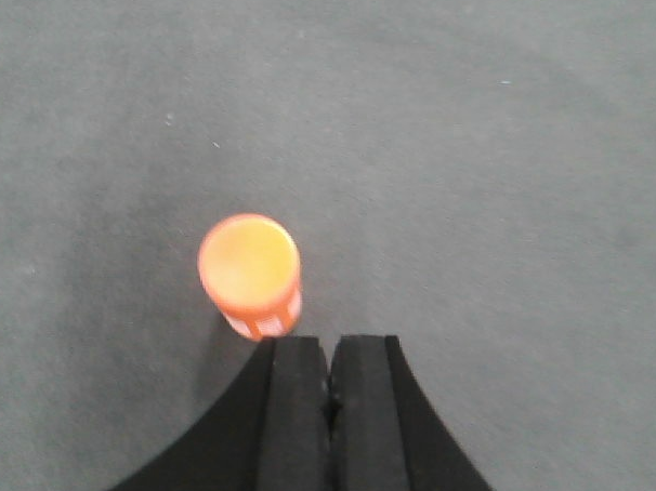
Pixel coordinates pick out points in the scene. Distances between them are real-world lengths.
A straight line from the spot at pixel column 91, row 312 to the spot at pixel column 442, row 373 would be 20.3 cm long.
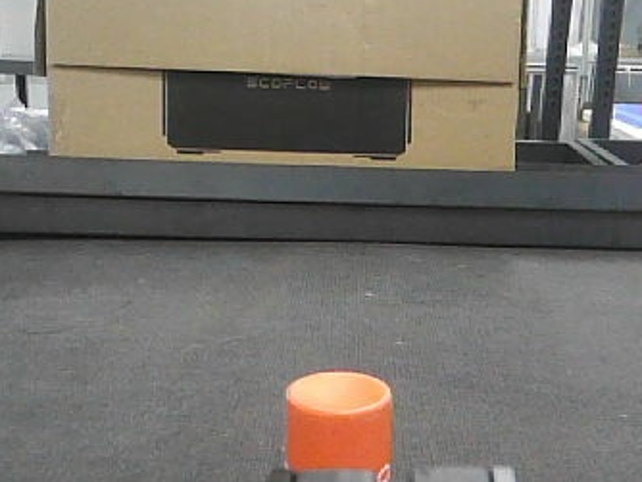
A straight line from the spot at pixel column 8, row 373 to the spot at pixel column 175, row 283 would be 20.6 cm long.
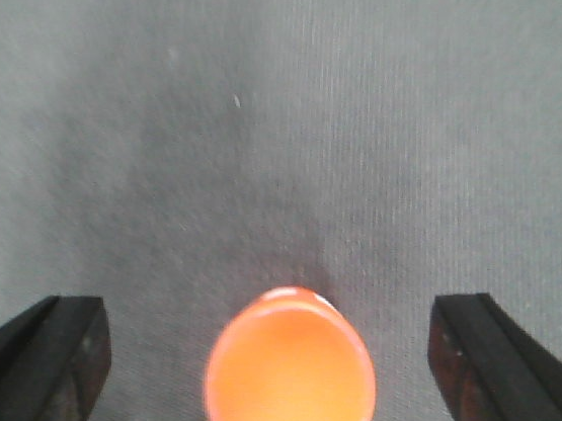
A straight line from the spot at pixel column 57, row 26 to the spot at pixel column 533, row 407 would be 24.3 cm long.
